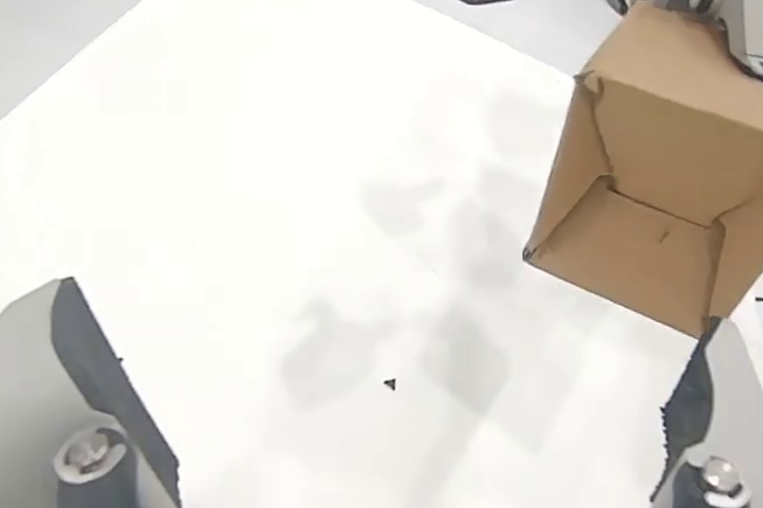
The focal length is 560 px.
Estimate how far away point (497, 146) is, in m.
0.50
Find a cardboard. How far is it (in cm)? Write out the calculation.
Position in the image: (684, 171)
Edge pixels: (650, 317), (730, 58)
Size in the image = √((730 − 650)² + (317 − 58)²) = 271 px
Real size ≈ 9.2 cm
Depth = focal length × real size / size in the image = 560 × 9.2 / 271 = 19.0 cm
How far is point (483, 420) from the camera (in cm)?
34.0
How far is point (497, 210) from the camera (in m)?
0.45
